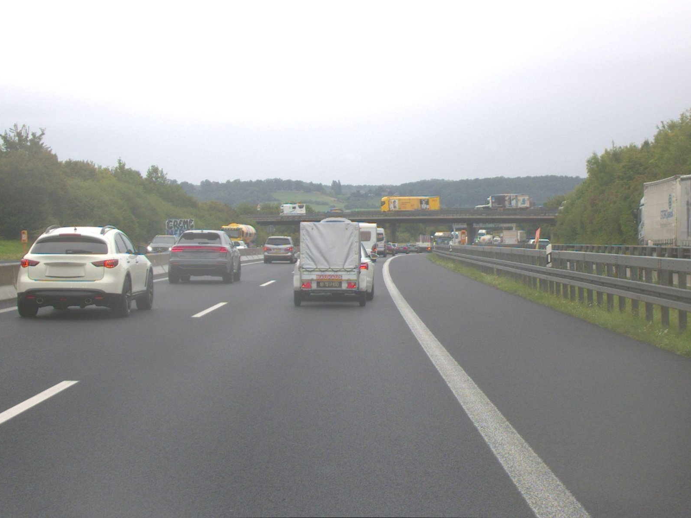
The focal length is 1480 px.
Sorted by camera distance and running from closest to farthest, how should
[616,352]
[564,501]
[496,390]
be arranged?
[564,501], [496,390], [616,352]

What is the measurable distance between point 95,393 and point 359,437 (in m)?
4.11

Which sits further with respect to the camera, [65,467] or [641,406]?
[641,406]

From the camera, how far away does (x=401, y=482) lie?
9164 mm

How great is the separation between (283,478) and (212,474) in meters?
0.47

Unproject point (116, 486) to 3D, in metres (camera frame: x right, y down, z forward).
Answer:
(-1.39, 1.38, 9.00)

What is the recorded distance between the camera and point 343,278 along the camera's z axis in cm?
3046

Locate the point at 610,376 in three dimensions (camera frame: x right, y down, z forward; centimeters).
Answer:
(290, 128, 1623)

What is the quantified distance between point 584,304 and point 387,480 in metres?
23.0

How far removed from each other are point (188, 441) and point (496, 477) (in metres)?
2.67

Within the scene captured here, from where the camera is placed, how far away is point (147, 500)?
8438 millimetres

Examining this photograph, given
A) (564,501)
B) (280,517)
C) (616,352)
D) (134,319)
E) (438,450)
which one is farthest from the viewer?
(134,319)

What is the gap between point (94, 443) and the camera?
10790 mm

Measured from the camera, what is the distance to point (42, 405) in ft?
42.6

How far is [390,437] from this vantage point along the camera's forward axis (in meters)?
11.1

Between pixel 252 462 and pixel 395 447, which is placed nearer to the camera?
pixel 252 462

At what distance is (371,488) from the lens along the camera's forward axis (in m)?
8.92

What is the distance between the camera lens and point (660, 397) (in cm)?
1408

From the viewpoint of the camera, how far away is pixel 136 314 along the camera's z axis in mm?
25593

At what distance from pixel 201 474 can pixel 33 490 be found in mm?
1085

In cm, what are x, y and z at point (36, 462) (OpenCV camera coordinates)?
(-202, 133, 970)

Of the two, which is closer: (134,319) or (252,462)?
(252,462)

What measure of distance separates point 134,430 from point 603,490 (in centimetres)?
402
